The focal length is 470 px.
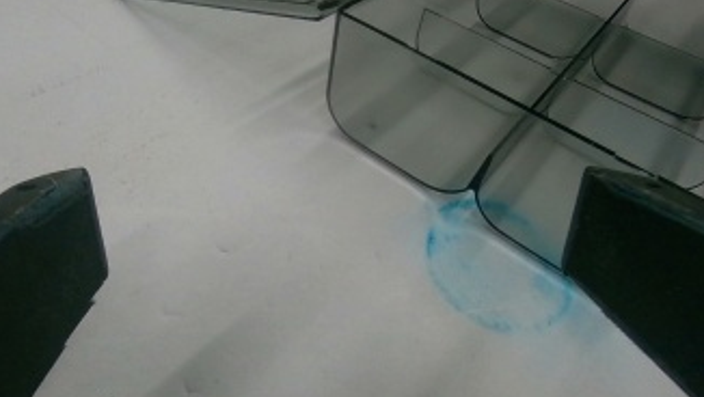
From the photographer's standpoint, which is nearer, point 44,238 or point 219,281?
point 44,238

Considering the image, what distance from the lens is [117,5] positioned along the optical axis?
0.206 meters

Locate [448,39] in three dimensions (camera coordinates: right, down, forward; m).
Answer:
(0.045, -0.075, 0.229)

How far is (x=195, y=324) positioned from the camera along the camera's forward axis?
11.8cm

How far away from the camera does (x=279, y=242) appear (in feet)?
0.457

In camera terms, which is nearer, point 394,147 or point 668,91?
point 394,147

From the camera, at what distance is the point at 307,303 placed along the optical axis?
128 millimetres

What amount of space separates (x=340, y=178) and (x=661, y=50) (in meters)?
0.204

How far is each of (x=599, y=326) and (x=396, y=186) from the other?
2.90 inches

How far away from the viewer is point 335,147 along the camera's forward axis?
170mm

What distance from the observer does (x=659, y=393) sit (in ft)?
0.432

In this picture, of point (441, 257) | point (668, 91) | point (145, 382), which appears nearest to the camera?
point (145, 382)

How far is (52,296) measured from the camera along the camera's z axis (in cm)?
6.4

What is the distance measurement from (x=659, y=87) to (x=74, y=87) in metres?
0.255

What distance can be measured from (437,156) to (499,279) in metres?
0.043

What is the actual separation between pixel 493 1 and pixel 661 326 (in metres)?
0.237

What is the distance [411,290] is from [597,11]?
22.4 cm

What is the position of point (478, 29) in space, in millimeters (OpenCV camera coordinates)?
(63, -85, 244)

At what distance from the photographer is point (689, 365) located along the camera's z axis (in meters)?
0.064

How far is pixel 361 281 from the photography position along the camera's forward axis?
0.446 feet

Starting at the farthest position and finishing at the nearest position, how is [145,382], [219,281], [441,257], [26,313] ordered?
1. [441,257]
2. [219,281]
3. [145,382]
4. [26,313]

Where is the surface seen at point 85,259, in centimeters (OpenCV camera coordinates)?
(-4.3, 1.0, 7.2)

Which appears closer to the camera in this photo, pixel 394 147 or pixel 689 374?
pixel 689 374
